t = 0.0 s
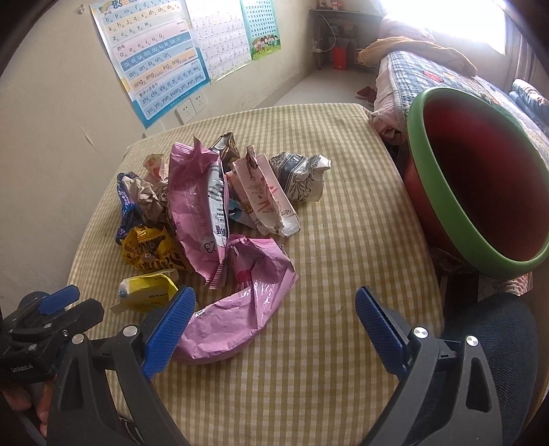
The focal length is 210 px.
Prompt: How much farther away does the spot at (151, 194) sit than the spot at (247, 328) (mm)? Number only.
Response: 55

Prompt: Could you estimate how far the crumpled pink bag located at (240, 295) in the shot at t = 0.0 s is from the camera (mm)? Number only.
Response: 160

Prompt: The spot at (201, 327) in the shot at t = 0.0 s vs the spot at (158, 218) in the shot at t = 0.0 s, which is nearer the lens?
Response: spot at (201, 327) in the shot at t = 0.0 s

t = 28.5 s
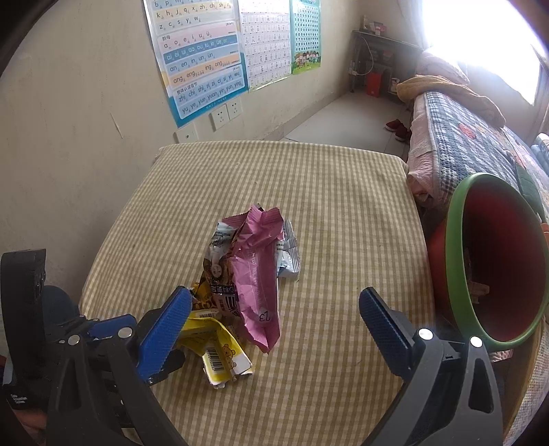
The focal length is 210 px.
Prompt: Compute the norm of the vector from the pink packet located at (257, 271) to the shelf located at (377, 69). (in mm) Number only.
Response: 2473

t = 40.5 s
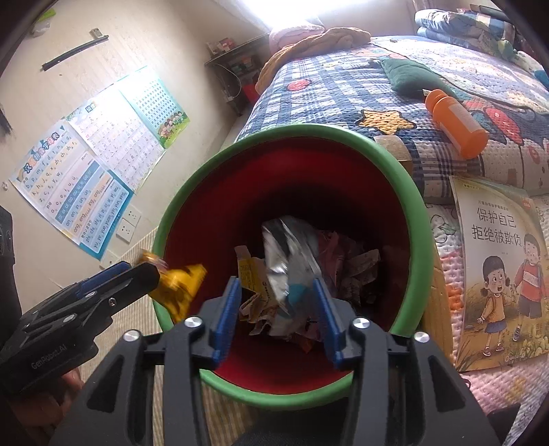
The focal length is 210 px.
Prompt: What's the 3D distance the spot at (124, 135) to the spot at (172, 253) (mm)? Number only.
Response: 1079

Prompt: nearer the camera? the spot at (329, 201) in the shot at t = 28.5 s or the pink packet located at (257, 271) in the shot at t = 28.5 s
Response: pink packet located at (257, 271) in the shot at t = 28.5 s

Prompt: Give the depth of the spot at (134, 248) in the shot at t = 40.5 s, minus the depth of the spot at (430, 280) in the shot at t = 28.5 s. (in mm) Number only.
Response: 218

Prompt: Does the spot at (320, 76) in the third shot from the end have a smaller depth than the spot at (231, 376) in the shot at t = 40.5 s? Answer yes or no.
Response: No

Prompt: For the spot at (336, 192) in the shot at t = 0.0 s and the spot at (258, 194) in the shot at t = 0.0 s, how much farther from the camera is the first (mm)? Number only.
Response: 37

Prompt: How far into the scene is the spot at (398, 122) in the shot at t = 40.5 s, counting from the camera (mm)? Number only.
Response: 260

